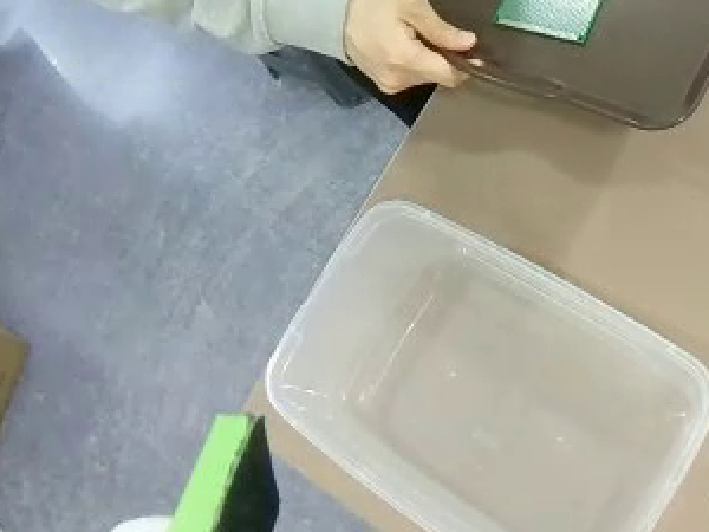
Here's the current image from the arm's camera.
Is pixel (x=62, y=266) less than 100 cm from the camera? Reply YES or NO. NO.
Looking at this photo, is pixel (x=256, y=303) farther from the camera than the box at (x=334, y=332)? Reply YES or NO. YES.
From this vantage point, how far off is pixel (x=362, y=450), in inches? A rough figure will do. Depth: 28 in.
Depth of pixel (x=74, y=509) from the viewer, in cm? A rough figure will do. Approximately 197 cm.
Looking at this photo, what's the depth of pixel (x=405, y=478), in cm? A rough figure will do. Approximately 69 cm.
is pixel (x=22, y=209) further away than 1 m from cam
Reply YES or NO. YES.
